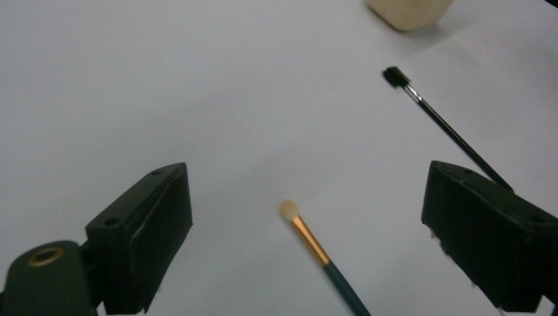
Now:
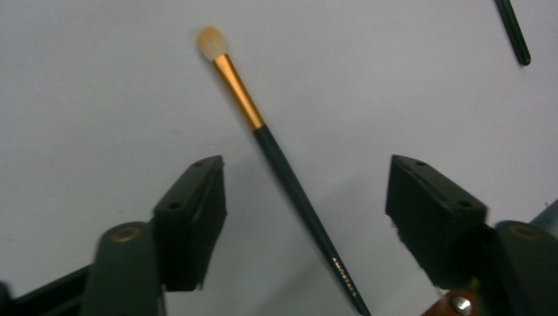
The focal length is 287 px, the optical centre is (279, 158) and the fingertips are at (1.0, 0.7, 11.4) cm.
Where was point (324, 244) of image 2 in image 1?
out of view
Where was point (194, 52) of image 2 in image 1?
[278, 216]
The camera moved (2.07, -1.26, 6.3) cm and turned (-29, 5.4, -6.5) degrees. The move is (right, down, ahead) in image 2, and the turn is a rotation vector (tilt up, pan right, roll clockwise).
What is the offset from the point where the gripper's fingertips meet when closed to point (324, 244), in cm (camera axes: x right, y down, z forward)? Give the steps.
Match in image 1: out of view, so can't triangulate
Depth: about 14.2 cm
Right of the camera = (x - centre x) * depth / focal length = (324 - 279) * 14.2 / 287 = 2.2 cm
Down from the camera = (y - centre y) * depth / focal length = (244 - 158) * 14.2 / 287 = 4.3 cm
From the fingertips = (right, down, depth) - fingertips = (2.2, 4.3, 14.2) - (1.0, 0.7, 11.4) = (1.2, 3.6, 2.8) cm
Between the fingers? no
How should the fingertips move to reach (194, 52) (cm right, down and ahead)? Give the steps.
Match in image 1: (278, 216)
Lens distortion: small
Corrected for the turn = (278, 216) rotated by (29, -5.4, 6.5) degrees = (252, 65)
Parallax in x = 252 - 194 = 58 px
Pixels from centre = 252 - 279 = -27 px
Depth = (focal length * move right - pixels from centre * move ahead) / parallax = (287 * 2.07 - (-27) * 6.3) / 58 = (594.09 - (-170.1)) / 58 = 764.19 / 58 = 13.2 cm
Right of the camera = (x - centre x) * depth / focal length = (194 - 279) * 13.2 / 287 = -3.9 cm
Down from the camera = (y - centre y) * depth / focal length = (52 - 158) * 13.2 / 287 = -4.9 cm
From the fingertips = (right, down, depth) - fingertips = (-3.9, -4.9, 13.2) - (1.0, 0.7, 11.4) = (-4.9, -5.6, 1.8) cm
Between the fingers? no
